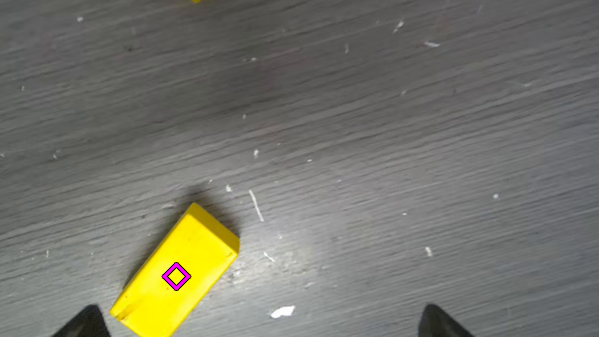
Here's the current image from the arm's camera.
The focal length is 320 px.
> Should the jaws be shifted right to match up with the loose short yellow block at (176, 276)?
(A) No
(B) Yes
(A)
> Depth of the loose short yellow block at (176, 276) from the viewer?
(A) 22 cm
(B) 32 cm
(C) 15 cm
(C)
